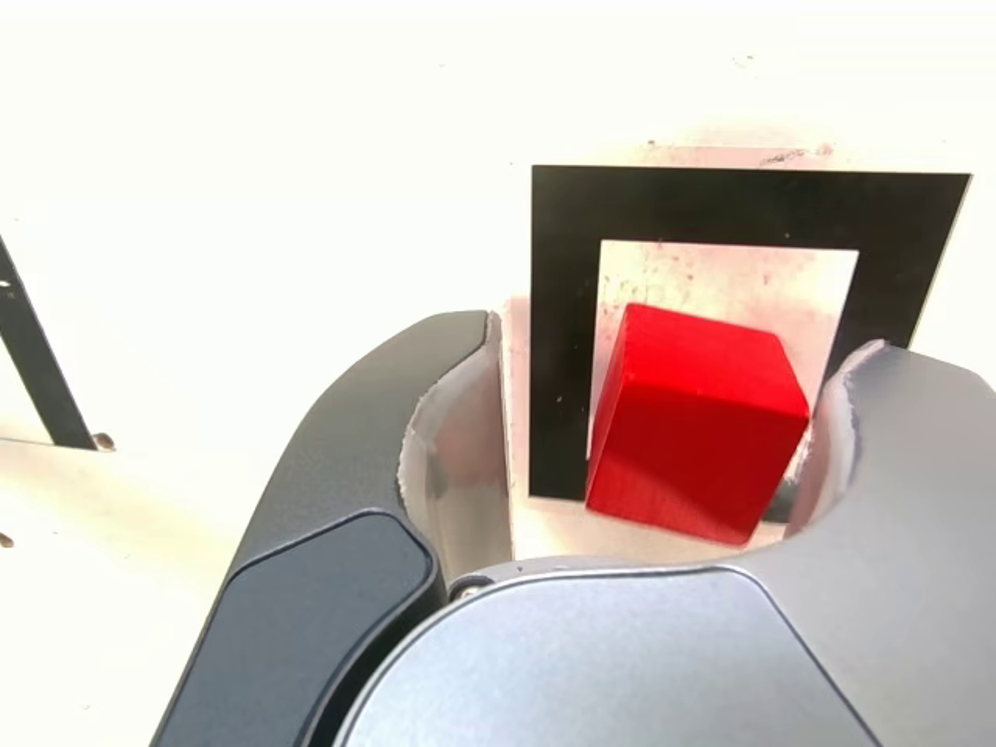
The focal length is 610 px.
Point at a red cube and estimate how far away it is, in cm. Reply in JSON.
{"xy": [704, 411], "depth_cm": 12.9}
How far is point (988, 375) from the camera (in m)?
0.154
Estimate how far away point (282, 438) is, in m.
0.212
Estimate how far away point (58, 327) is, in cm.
20.7
